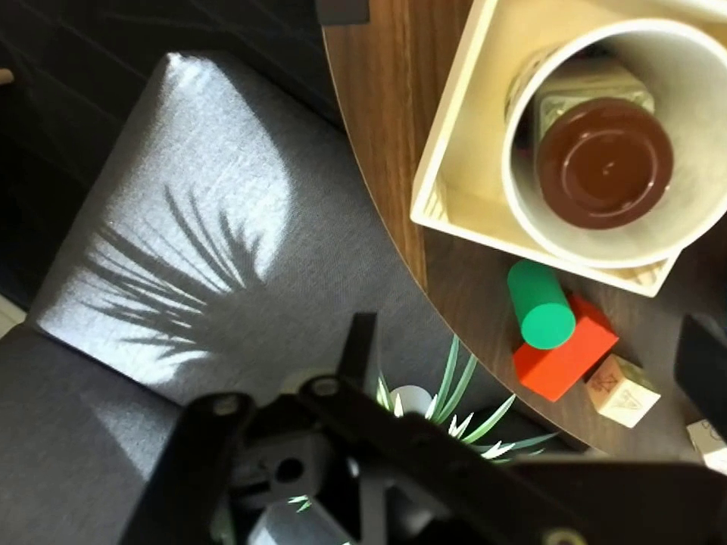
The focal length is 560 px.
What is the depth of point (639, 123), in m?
0.18
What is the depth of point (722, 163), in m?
0.21
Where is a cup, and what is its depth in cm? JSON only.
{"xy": [686, 66], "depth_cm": 20.3}
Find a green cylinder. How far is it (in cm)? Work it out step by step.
Location: (544, 316)
Edges: (515, 314), (563, 293)
Span in pixels = sqrt((563 - 515)^2 + (314 - 293)^2) = 52 px
Real span ≈ 2.8 cm
Distance = focal length * real span / span in pixels = 560 * 2.8 / 52 = 30.2 cm
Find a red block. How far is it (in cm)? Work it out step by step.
Location: (555, 368)
Edges: (528, 388), (599, 310)
Span in pixels = sqrt((599 - 528)^2 + (388 - 310)^2) = 105 px
Real span ≈ 6.4 cm
Distance = focal length * real span / span in pixels = 560 * 6.4 / 105 = 34.1 cm
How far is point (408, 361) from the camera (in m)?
1.13
